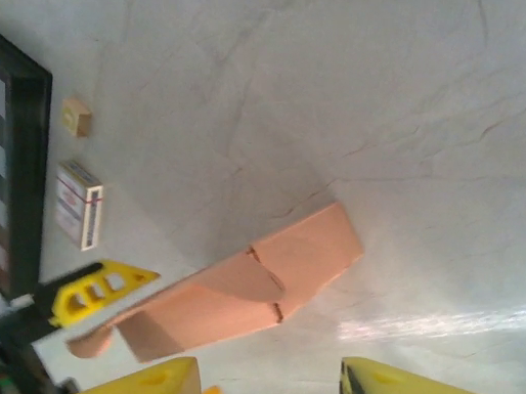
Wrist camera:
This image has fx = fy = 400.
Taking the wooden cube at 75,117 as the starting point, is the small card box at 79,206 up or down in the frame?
Down.

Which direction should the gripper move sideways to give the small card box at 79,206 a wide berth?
Right.

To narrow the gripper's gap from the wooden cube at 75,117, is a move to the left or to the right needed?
Left.

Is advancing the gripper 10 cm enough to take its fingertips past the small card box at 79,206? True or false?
False.

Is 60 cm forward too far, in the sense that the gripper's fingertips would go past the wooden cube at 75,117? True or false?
True.

